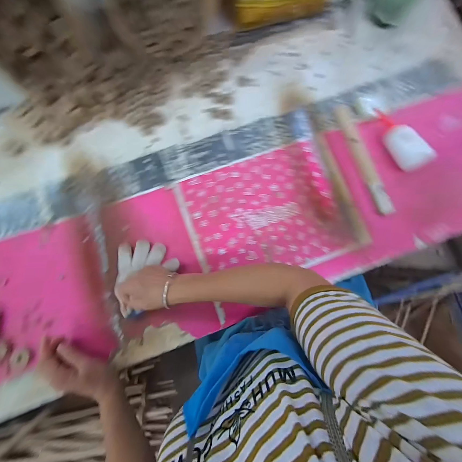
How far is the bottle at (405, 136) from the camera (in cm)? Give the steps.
Edge pixels: (375, 109), (428, 163)
True span ~ 19.1 cm
Apparent span = sqrt((428 - 375)**2 + (163 - 109)**2) = 76 px
Focal length ~ 200 px
Distance = focal length * true span / apparent span = 200 * 19.1 / 76 = 50.3 cm
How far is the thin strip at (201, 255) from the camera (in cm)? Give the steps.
Edge pixels: (175, 183), (224, 323)
True span ~ 34.3 cm
Apparent span = sqrt((224 - 175)**2 + (323 - 183)**2) = 148 px
Distance = focal length * true span / apparent span = 200 * 34.3 / 148 = 46.4 cm
